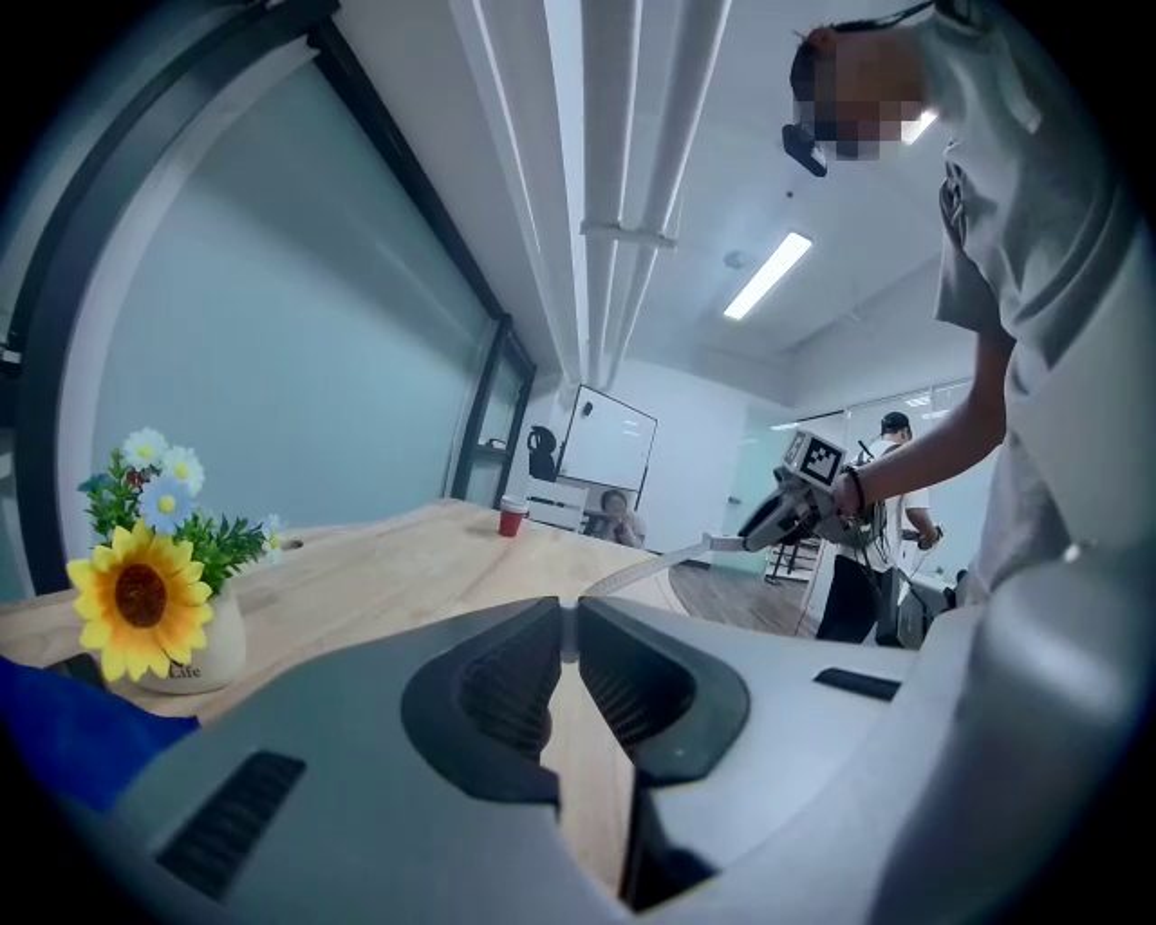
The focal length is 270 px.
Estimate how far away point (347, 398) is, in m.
0.724
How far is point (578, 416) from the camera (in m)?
2.551
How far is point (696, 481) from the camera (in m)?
3.380
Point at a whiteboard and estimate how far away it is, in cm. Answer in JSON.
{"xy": [607, 438], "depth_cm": 278.0}
